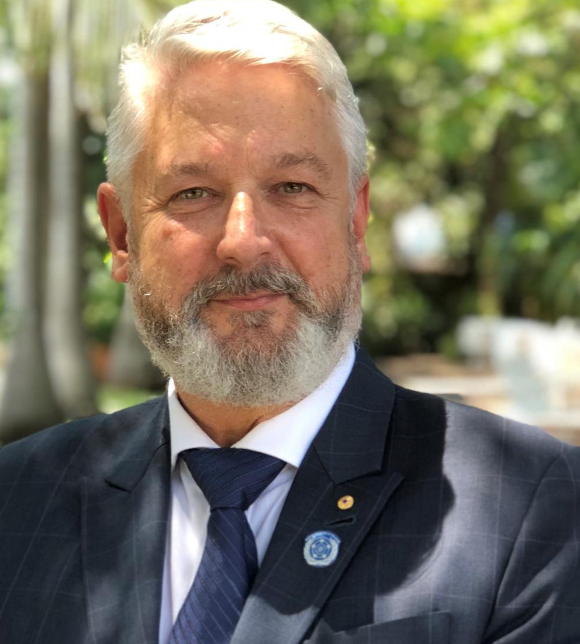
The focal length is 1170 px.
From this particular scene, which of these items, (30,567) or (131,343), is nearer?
(30,567)

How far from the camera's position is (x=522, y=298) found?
26890mm

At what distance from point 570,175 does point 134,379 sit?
22.3 ft

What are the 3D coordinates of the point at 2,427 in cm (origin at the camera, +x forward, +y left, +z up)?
(1104, 272, -100)

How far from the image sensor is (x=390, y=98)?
71.4 feet

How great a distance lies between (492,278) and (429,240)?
163 centimetres

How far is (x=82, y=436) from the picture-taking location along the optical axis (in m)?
2.04

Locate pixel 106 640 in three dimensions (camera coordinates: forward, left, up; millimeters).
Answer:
(1730, 272, -472)

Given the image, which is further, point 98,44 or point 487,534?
point 98,44

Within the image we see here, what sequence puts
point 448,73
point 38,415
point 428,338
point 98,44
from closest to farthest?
1. point 98,44
2. point 38,415
3. point 448,73
4. point 428,338

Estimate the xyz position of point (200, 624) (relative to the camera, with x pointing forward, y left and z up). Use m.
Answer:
(1.69, 0.13, -0.44)

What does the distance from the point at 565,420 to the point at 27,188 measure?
22.5 feet

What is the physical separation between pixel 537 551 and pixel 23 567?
795 mm

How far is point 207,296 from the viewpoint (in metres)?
1.77

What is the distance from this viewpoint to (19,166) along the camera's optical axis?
11901 millimetres

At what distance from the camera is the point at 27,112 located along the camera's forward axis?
1166 centimetres

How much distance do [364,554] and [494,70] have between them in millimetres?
11871

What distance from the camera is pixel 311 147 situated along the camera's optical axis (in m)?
1.78

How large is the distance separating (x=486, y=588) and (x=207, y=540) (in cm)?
42

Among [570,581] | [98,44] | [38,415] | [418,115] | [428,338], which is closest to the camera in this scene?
[570,581]

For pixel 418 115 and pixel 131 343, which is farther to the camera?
pixel 418 115

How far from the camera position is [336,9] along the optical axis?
14.1 m

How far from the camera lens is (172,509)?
1.87 meters
